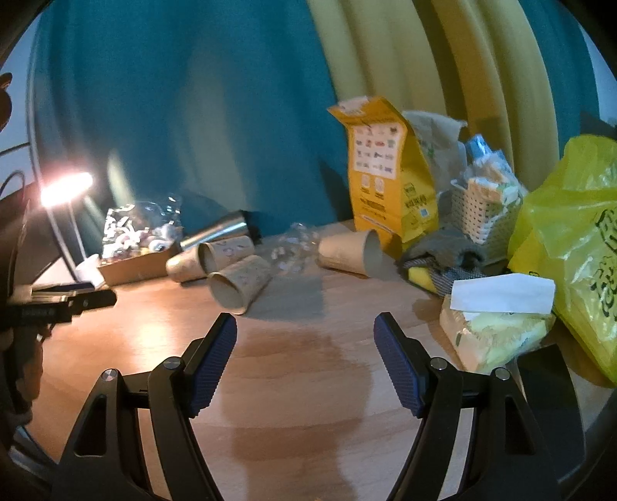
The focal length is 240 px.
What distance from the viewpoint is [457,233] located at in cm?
30.4

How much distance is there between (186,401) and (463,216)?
403 millimetres

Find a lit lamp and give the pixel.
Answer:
[66, 188]

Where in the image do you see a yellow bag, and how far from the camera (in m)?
[386,170], 0.328 m

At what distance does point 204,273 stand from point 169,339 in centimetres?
15.2

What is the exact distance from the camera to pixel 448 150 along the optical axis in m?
0.322

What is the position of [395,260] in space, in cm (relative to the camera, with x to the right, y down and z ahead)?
(15.3, 1.3, 38.4)

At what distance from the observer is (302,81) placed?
42.5cm

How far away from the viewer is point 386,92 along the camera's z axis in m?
0.411

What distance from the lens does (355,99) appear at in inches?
11.44

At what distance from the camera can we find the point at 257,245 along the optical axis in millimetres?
548

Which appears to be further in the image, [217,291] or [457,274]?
[217,291]

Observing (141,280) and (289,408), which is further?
(141,280)

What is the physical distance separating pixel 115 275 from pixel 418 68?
0.897 m

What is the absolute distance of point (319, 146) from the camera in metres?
0.503

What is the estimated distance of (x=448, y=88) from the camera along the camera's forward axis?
39.8cm

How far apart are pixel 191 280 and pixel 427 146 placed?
0.535 meters

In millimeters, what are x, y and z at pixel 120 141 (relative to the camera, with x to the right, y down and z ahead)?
(-469, -282, 416)

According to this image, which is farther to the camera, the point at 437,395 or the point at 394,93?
the point at 394,93
